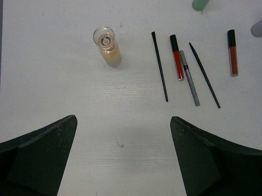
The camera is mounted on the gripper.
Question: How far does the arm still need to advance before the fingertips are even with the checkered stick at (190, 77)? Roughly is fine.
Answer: About 18 cm, forward only.

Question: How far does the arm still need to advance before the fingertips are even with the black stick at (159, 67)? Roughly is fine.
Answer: About 20 cm, forward only.

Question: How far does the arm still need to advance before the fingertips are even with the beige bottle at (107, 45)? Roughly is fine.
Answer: About 15 cm, forward only.

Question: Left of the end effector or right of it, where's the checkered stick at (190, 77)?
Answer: Confirmed: right.

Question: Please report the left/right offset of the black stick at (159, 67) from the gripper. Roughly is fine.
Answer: From here, 7 cm right.

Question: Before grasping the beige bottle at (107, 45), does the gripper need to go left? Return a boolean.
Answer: true

